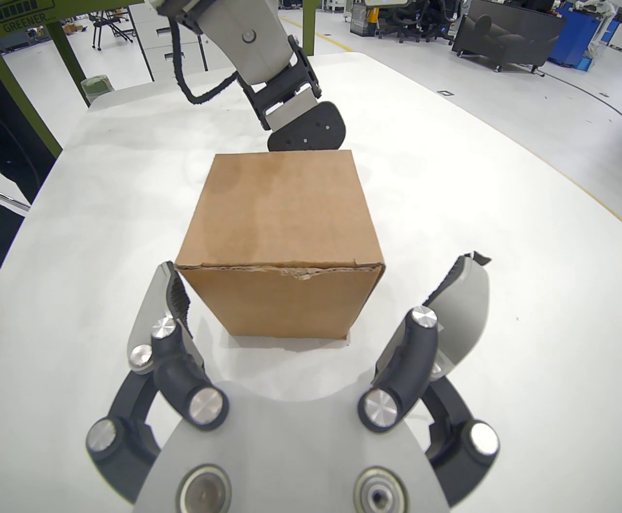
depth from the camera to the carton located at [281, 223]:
9.4 centimeters
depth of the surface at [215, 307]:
11.4 centimeters
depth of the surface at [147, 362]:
7.5 centimeters
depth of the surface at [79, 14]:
37.2 centimeters
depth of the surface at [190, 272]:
8.6 centimeters
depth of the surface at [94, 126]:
36.2 centimeters
